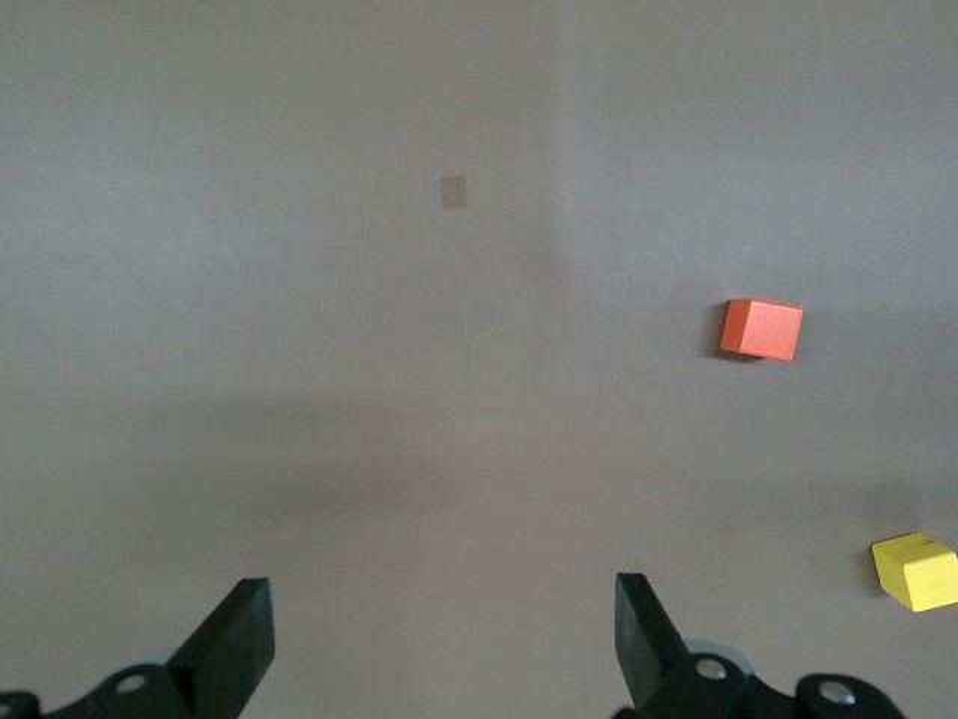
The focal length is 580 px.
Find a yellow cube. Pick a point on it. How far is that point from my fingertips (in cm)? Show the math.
Where the fingertips would meet: pixel (447, 585), depth ≈ 16.4 cm
Yellow cube: pixel (916, 571), depth ≈ 52.9 cm
Forward = object depth − fingertip depth = 52.9 − 16.4 = 36.5 cm
Right of the fingertips ≈ 40.9 cm
Down from the fingertips ≈ 12.7 cm
Total distance = √(forward² + right² + down²) = √(36.5² + 40.9² + 12.7²) = 56.3 cm
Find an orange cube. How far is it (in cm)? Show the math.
Location: (761, 328)
Edges: (756, 357), (765, 301)
Span in pixels = √((765 − 756)² + (357 − 301)²) = 57 px
Real span ≈ 5.0 cm
Distance from the camera = focal length × real span / span in pixels = 580 × 5.0 / 57 = 50.9 cm
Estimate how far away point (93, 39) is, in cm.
54.3
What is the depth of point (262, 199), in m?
0.555
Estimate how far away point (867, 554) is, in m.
0.579
